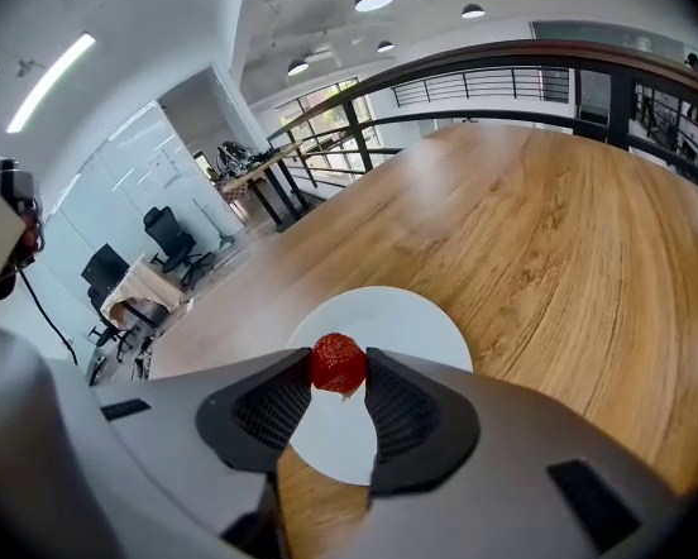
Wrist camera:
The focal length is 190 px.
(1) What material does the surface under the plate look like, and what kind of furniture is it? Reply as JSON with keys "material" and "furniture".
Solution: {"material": "wood", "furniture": "table"}
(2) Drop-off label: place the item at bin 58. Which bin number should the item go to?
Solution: Bin 58
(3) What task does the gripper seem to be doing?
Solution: Picking up or placing a red item at the plate
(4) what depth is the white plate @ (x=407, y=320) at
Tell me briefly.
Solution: 15.6 centimeters from the camera.
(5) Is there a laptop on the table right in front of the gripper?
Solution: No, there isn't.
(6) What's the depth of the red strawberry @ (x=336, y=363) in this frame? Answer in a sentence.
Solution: It's roughly 8.8 centimeters from the lens.
